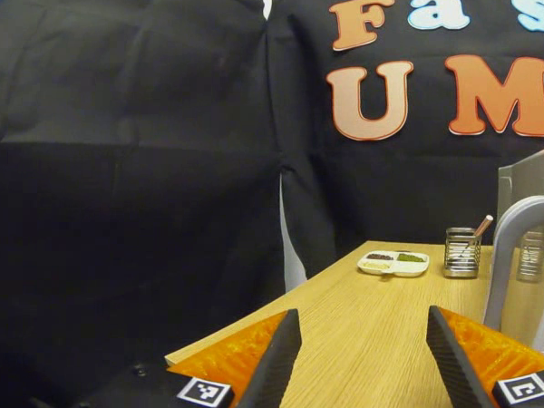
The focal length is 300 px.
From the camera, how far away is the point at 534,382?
0.044 meters

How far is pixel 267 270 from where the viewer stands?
1087mm

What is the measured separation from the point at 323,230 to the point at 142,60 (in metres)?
0.976

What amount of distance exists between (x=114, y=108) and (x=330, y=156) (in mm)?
774

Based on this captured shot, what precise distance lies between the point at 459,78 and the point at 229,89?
30.17 inches

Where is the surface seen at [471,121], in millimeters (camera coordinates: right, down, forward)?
(618, -301, 723)

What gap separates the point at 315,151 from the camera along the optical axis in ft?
3.666

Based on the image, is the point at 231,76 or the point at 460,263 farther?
the point at 231,76

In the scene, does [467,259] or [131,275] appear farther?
[131,275]

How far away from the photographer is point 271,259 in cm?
111.0

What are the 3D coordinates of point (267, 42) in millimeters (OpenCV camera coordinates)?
(-71, -773, 1071)

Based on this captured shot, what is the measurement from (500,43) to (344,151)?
74.4cm

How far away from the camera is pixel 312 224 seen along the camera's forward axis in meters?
1.185

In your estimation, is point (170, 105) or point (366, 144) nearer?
point (170, 105)

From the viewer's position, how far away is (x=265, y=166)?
1.035 meters

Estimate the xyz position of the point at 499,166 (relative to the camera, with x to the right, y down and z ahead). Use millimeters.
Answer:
(701, -132, 696)

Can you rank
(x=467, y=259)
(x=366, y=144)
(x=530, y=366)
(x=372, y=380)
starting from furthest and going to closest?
(x=366, y=144), (x=467, y=259), (x=372, y=380), (x=530, y=366)

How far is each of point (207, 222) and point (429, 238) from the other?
736mm

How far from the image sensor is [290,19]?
105.1 centimetres

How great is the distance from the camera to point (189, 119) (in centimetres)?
75.9

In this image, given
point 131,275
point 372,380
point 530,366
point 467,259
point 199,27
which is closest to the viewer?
point 530,366

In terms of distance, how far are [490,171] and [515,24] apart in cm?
65.0

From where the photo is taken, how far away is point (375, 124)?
0.918 metres
